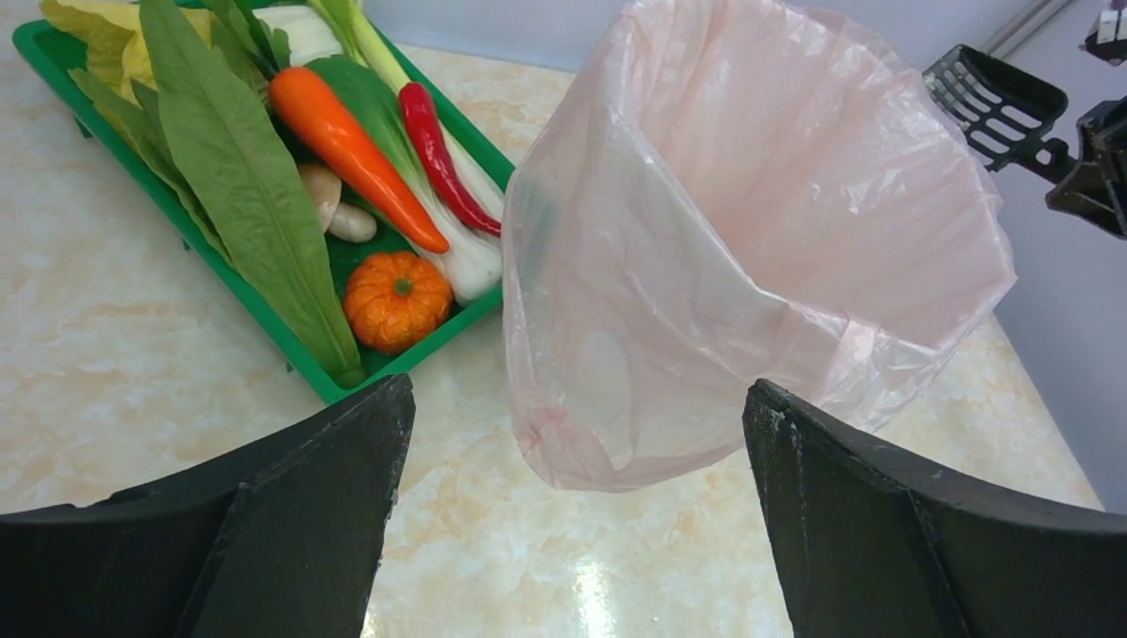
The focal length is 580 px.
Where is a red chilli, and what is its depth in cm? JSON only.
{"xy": [416, 105], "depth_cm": 45.5}
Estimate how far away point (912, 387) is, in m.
0.233
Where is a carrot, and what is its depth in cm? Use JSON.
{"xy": [311, 109], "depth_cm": 41.1}
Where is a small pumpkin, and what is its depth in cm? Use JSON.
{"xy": [396, 291], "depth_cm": 41.7}
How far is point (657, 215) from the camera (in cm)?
22.8
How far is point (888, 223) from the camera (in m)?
0.333
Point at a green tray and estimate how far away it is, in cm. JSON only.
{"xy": [52, 52], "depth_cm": 41.7}
